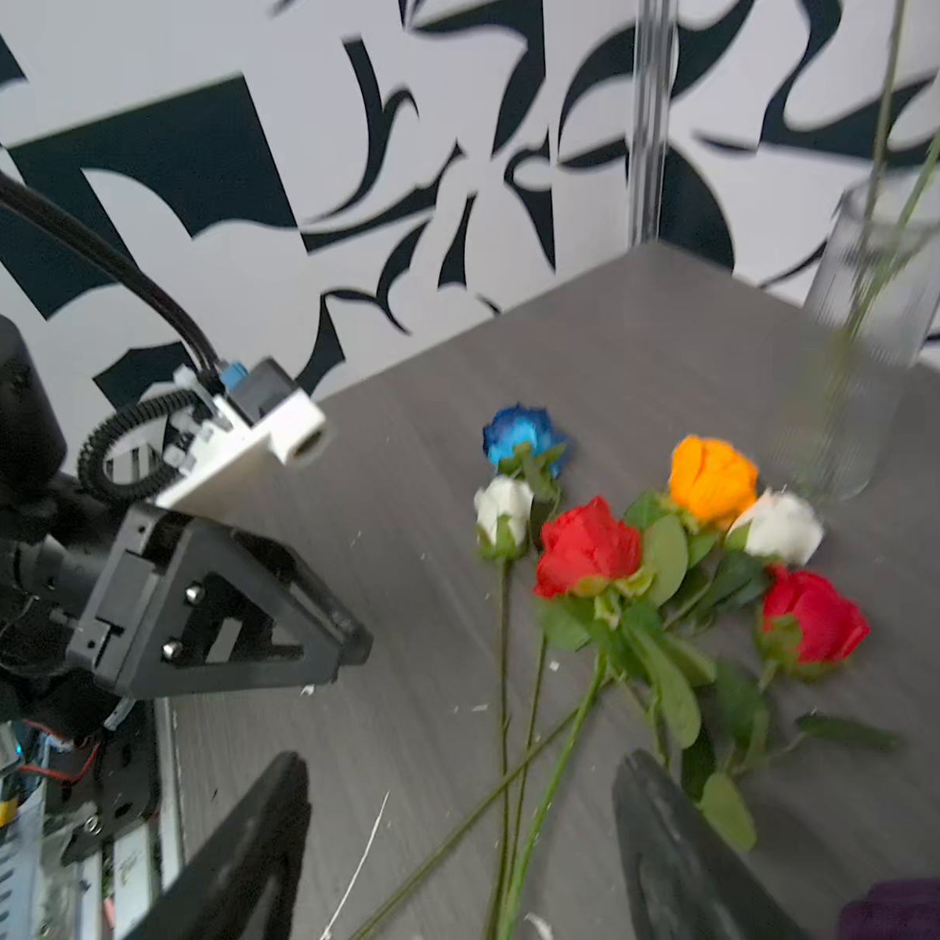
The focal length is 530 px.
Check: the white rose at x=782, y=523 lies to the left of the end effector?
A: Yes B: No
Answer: B
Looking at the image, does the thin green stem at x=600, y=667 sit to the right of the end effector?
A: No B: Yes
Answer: B
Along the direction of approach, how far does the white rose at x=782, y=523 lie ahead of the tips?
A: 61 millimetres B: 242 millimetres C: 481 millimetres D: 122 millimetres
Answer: B
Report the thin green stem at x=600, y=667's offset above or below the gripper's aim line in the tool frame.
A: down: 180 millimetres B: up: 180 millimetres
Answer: A
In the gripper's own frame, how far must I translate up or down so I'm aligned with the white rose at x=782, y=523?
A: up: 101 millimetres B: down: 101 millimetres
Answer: B
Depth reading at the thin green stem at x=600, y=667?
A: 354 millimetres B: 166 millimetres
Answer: A
